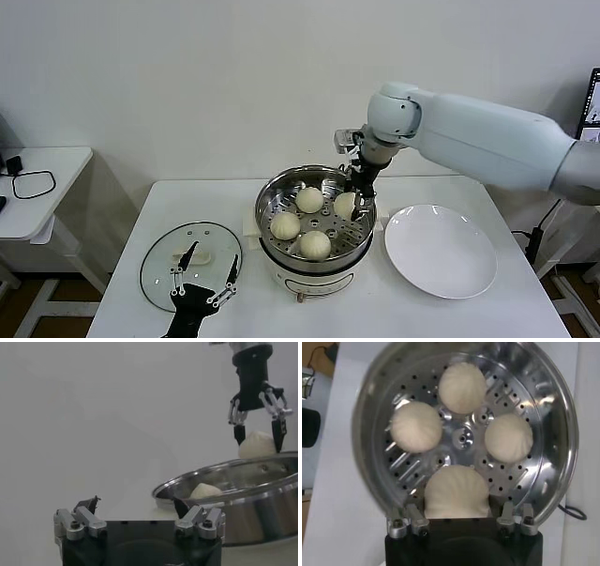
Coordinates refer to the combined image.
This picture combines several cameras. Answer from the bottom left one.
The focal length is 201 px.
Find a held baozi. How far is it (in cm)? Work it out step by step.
Pixel: (257, 444)
Endpoints: (255, 432), (258, 457)
Apparent size = sqrt((258 - 255)**2 + (457 - 432)**2) = 25 px
Physical size ~ 4.9 cm
Depth = focal length * physical size / apparent size = 201 * 4.9 / 25 = 39.4 cm
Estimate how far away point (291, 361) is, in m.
0.768
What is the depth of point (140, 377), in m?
0.683
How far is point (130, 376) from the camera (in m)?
0.678
